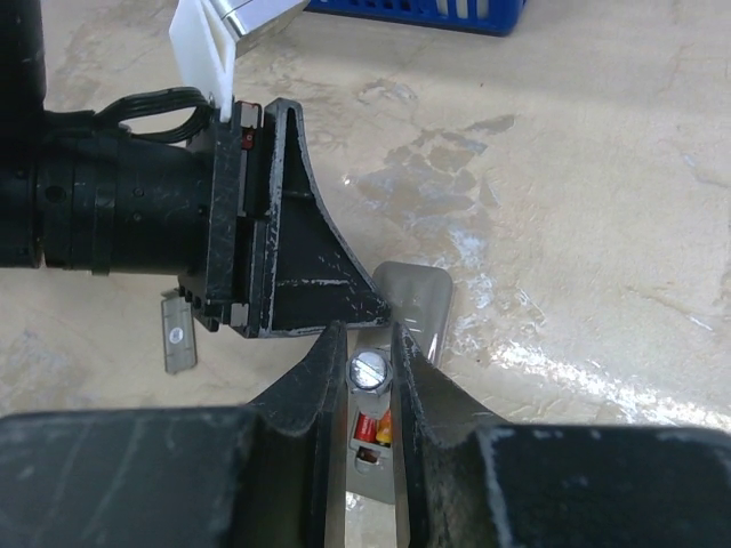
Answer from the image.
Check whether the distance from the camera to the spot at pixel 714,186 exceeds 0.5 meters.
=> no
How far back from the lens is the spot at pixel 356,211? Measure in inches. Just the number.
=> 12
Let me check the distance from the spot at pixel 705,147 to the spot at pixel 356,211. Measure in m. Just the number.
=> 0.22
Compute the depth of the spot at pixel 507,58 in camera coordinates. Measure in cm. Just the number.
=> 32
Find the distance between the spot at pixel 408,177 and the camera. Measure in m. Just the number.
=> 0.31
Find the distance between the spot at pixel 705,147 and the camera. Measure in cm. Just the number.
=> 26
